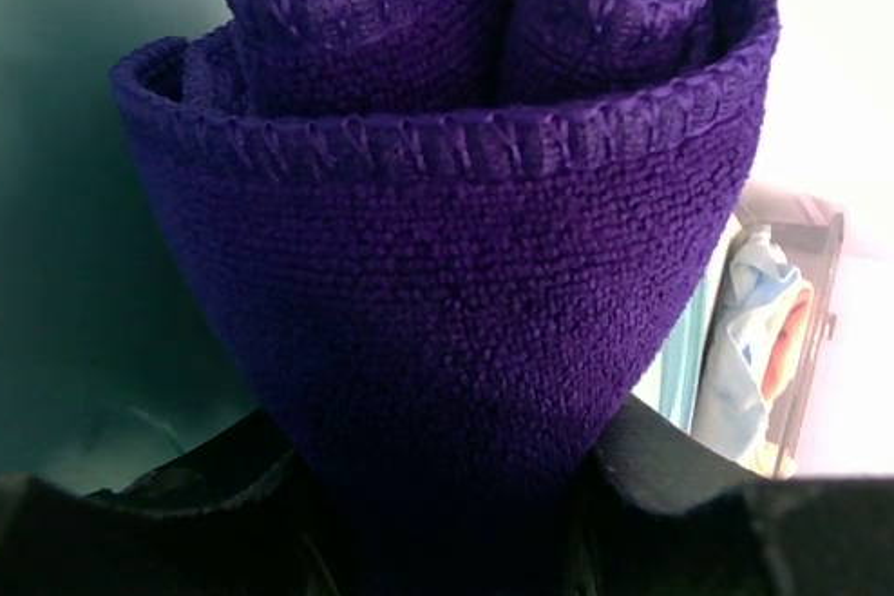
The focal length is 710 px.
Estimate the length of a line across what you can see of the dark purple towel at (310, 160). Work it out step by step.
True size ≈ 6.2 cm
Edges: (113, 73), (674, 321)
Size in the image = √((674 − 113)² + (321 − 73)²) = 613 px
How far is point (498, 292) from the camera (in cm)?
6.3
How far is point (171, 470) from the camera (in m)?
0.073
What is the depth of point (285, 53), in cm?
6.5
